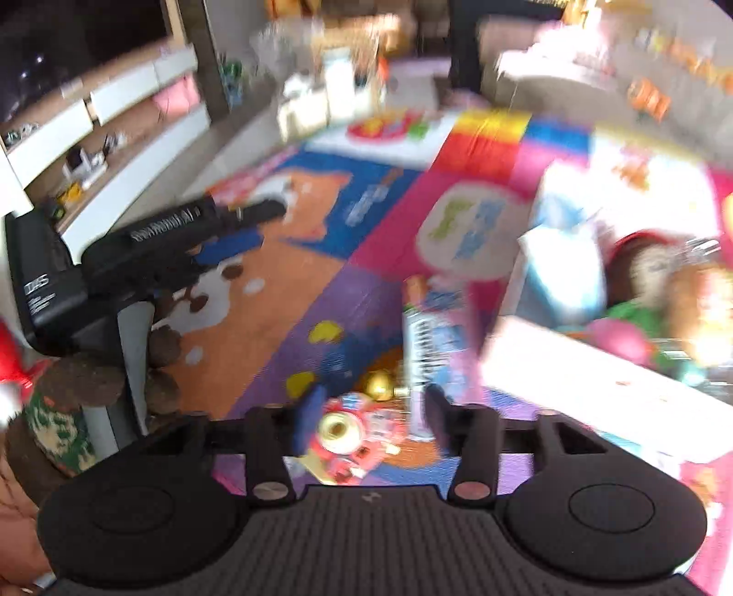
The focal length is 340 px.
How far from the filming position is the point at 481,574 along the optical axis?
0.119 ft

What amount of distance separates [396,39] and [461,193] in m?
2.15

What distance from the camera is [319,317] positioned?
261mm

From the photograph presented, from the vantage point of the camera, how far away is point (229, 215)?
0.593ft

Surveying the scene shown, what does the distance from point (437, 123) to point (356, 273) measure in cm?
30.8

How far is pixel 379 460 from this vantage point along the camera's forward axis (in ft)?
0.62

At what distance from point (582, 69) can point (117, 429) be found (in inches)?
79.53

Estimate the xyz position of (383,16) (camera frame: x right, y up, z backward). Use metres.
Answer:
(0.124, 2.950, -2.489)

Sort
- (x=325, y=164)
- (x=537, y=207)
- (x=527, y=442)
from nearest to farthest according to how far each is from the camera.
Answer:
(x=527, y=442)
(x=537, y=207)
(x=325, y=164)

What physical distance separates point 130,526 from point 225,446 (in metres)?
0.04

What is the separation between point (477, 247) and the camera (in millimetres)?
296

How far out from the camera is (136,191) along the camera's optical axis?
161.6cm

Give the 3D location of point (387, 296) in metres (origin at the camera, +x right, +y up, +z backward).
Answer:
(0.013, 0.011, -0.269)

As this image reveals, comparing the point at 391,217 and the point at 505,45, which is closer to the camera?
the point at 391,217

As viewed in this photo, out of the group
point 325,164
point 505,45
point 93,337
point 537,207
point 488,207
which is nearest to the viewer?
point 93,337

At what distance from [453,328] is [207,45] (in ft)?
10.00

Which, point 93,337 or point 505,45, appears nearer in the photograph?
point 93,337

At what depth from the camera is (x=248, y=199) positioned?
38.2cm

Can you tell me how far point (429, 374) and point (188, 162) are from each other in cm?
226.9

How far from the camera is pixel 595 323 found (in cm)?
16.6

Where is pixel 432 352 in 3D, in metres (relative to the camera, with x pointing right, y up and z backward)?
(0.036, -0.024, -0.199)

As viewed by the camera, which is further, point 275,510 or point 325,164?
point 325,164

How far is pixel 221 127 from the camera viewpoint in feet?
7.16
